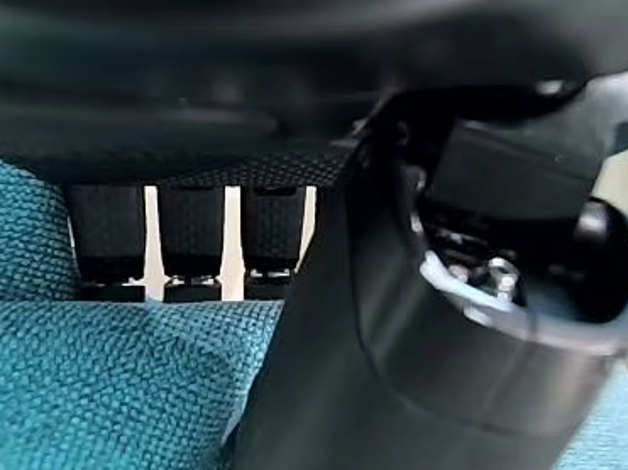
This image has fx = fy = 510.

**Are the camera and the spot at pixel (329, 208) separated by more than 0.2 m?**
no

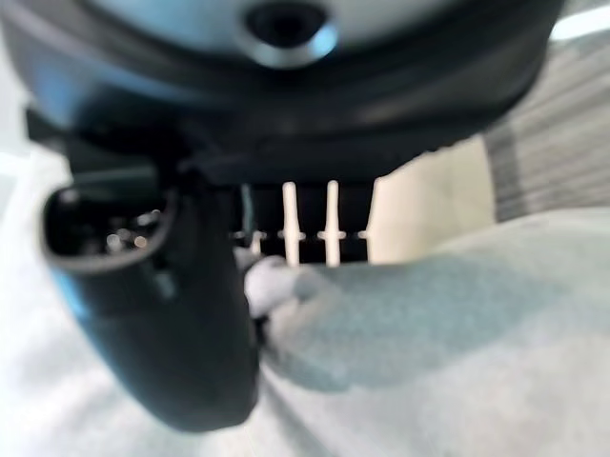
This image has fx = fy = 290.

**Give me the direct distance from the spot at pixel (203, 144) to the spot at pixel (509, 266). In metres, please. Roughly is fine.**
0.13 m

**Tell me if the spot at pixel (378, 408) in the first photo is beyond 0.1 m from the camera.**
no

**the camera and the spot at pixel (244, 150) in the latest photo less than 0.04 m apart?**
no

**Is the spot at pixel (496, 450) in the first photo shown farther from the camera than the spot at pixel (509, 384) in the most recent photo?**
no

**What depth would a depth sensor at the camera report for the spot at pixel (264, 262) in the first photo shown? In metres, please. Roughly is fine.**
0.11 m

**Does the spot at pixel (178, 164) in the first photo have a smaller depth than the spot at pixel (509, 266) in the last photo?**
yes

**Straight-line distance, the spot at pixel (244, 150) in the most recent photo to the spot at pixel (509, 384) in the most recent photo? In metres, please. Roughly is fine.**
0.13 m

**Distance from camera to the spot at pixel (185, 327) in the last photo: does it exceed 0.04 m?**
yes

